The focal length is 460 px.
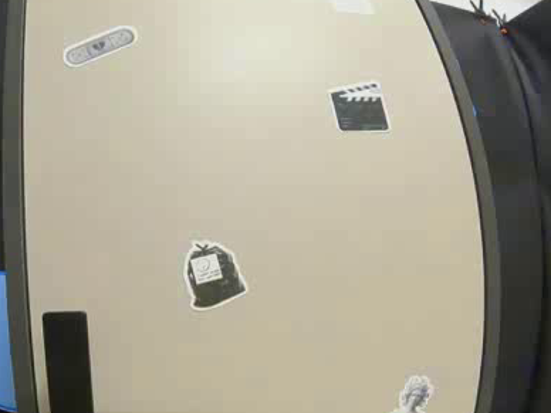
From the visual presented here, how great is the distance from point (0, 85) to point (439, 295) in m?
0.89

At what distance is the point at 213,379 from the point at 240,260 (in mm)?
99

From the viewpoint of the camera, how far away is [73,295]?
297mm

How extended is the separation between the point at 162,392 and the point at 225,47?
0.31 m

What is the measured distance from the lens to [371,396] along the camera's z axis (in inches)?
12.66

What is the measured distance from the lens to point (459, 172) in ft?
1.20

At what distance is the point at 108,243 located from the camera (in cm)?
31.0

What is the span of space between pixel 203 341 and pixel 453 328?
19.7cm

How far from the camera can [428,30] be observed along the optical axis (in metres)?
0.40

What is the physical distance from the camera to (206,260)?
320mm

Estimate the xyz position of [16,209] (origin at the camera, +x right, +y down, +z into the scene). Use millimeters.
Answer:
(-186, -1, 301)

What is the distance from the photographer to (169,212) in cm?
32.3

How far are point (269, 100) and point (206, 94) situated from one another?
0.157 feet

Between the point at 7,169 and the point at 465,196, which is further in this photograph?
the point at 465,196

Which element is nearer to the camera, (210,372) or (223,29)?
(210,372)

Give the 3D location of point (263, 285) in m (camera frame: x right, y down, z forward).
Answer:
(-0.007, 0.063, 0.324)

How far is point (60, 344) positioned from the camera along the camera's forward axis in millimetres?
286

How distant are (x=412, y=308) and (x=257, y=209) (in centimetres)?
14.5

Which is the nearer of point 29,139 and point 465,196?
point 29,139

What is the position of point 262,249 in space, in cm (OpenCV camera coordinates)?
(-0.9, 3.4, 32.9)

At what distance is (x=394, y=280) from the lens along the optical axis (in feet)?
1.12
